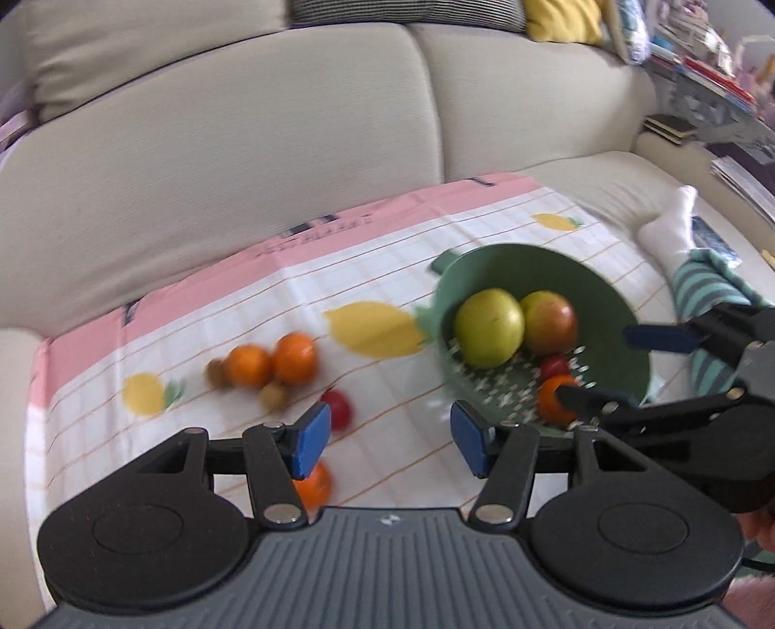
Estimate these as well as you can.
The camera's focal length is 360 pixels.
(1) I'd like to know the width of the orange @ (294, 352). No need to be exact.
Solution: 4 cm or so.
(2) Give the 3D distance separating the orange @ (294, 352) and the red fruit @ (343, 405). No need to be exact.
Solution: It's about 6 cm.
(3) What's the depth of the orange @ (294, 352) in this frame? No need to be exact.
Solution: Somewhere near 30 cm.
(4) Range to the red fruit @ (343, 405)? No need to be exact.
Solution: About 29 cm.
